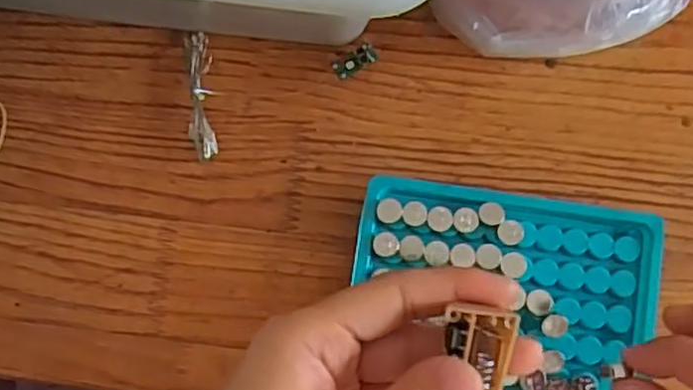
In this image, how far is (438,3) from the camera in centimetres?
32.0

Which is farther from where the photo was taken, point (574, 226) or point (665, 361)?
point (574, 226)

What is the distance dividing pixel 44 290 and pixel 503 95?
23.8 cm

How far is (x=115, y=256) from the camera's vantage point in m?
0.322

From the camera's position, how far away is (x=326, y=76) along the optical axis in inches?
13.05

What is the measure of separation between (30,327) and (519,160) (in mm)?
244

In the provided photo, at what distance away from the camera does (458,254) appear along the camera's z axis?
300 millimetres

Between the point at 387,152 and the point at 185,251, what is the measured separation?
107 millimetres

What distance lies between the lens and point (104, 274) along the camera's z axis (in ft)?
1.052

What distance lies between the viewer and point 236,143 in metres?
0.330

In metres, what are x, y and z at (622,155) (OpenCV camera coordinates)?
(0.131, -0.019, 0.325)

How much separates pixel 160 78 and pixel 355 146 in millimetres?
102

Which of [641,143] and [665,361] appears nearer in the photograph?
[665,361]

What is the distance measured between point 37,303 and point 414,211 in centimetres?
18.3

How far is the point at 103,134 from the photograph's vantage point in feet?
1.080

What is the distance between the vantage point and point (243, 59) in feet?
1.089

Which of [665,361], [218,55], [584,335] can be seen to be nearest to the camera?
[665,361]

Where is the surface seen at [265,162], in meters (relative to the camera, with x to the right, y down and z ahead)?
(-0.039, -0.015, 0.328)

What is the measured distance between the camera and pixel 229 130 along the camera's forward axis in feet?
1.083

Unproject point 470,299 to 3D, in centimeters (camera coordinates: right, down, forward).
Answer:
(3.7, 3.1, 20.0)

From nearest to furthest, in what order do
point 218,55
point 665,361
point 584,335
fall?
point 665,361
point 584,335
point 218,55

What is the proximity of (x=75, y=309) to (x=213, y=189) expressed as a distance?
8.7 centimetres
